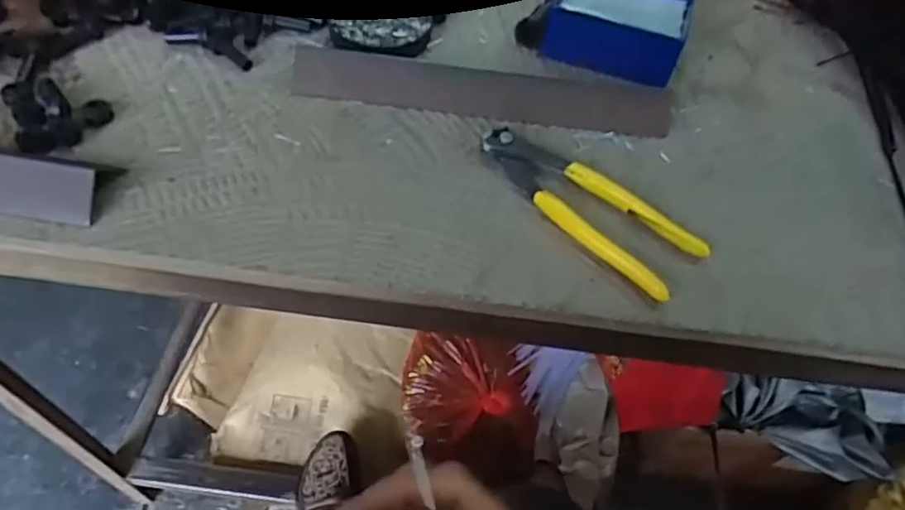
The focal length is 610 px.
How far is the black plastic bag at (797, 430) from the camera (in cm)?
88.7
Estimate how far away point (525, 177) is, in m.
0.394
